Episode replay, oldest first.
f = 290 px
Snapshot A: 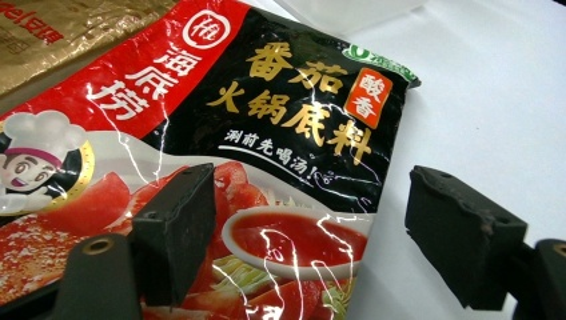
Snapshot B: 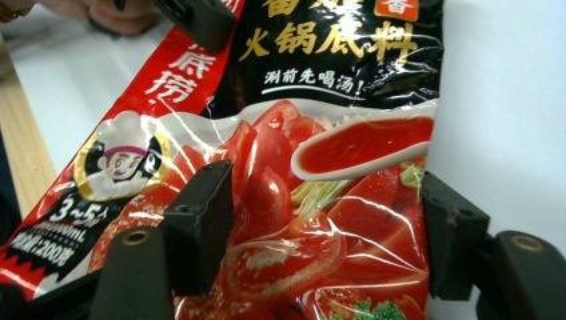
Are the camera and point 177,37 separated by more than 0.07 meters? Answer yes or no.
Yes.

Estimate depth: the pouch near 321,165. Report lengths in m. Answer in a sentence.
The pouch near 321,165 has a depth from the camera of 0.087 meters.

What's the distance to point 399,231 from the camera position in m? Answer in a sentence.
The distance from the camera to point 399,231 comes out to 0.072 meters.

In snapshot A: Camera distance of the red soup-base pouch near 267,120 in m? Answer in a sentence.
The photo places the red soup-base pouch near 267,120 at a depth of 0.122 meters.

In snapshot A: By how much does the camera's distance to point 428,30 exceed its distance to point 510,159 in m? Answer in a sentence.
Point 428,30 is farther from the camera than point 510,159 by 0.073 meters.

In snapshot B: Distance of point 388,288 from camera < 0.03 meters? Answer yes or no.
No.

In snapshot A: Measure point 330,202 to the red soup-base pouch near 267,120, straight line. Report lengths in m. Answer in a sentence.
Taking depth into account, point 330,202 and the red soup-base pouch near 267,120 are 0.042 meters apart.

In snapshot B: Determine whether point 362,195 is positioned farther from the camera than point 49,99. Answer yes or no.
No.

